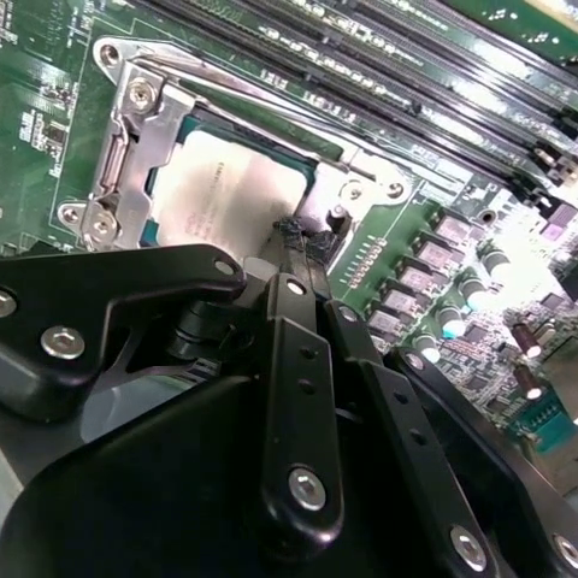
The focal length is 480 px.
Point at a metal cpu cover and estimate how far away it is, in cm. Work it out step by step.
Position in the image: (189, 174)
Endpoints: (104, 141), (398, 203)
Span in the image = √((398 − 104)² + (203 − 141)²) = 300 px
Real span ≈ 9.3 cm
Distance from the camera = focal length × real span / span in the image = 480 × 9.3 / 300 = 14.9 cm
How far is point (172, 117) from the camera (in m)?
0.138
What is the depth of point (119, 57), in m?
0.134
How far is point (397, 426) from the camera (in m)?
0.082
